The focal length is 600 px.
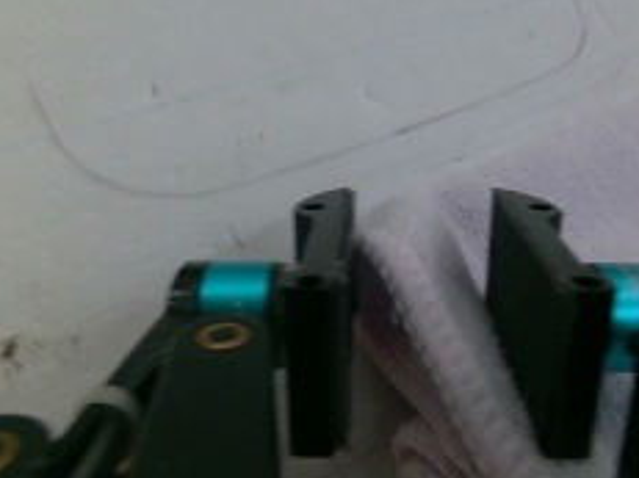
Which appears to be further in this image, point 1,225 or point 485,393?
point 1,225

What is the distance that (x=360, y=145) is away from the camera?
0.436 feet

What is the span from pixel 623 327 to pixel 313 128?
79 mm

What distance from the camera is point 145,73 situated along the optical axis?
13.2cm

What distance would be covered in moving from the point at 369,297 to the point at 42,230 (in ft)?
0.207

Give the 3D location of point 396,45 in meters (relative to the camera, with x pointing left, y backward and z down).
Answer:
(-0.020, -0.148, -0.049)

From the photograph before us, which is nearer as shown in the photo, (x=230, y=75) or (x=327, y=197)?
(x=327, y=197)

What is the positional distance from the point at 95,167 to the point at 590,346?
9.5cm

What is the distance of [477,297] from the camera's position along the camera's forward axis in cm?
9.9

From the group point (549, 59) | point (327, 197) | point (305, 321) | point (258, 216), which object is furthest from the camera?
point (549, 59)

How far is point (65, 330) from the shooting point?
0.106m

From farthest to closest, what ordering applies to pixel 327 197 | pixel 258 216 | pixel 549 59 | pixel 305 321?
1. pixel 549 59
2. pixel 258 216
3. pixel 327 197
4. pixel 305 321

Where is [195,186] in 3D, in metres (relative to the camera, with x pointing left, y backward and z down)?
(0.025, -0.122, -0.011)

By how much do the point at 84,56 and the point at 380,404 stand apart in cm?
9.7

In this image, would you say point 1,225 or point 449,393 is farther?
point 1,225

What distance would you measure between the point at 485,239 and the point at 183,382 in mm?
69

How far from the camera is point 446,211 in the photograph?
0.119 meters

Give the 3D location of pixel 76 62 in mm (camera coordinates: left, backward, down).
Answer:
(52, -131, -38)

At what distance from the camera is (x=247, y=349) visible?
0.221ft

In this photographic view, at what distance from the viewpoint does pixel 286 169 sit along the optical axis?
0.417 ft

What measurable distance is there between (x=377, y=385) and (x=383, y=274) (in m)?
0.017

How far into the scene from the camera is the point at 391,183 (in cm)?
12.9

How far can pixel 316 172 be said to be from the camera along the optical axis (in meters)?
0.128
